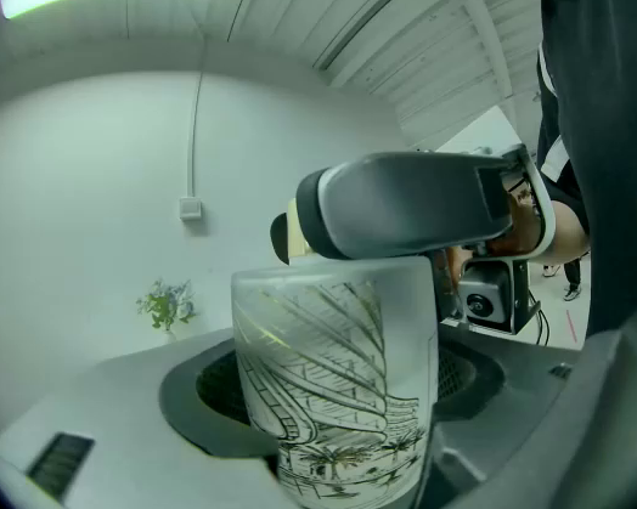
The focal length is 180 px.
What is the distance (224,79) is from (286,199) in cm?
88.9

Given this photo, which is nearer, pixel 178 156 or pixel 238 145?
pixel 178 156

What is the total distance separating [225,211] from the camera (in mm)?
814

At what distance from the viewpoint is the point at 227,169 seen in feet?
2.697

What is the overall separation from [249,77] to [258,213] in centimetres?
95.8

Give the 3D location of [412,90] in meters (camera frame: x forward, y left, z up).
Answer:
(1.375, -0.993, 1.779)

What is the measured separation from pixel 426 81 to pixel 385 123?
687 millimetres

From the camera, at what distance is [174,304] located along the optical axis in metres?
0.593

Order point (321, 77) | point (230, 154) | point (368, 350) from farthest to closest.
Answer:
1. point (321, 77)
2. point (230, 154)
3. point (368, 350)

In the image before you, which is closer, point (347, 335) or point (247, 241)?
point (347, 335)

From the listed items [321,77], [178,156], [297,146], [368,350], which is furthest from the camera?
[321,77]

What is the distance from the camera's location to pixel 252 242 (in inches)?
34.39

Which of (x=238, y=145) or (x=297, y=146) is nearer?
(x=238, y=145)

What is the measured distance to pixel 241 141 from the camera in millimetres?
853

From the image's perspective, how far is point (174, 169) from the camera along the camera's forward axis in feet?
2.263

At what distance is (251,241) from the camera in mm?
870

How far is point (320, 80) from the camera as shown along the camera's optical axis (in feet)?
3.738

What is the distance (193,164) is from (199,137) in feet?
0.515

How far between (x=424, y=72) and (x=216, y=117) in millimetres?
1966

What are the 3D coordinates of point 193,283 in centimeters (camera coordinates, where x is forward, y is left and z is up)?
(72.7, 53.7, -13.4)

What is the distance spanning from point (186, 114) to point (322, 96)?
0.994 m

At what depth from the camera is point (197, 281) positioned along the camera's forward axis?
28.99 inches

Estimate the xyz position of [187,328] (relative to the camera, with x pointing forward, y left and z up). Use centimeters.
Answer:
(68.8, 55.6, -32.2)
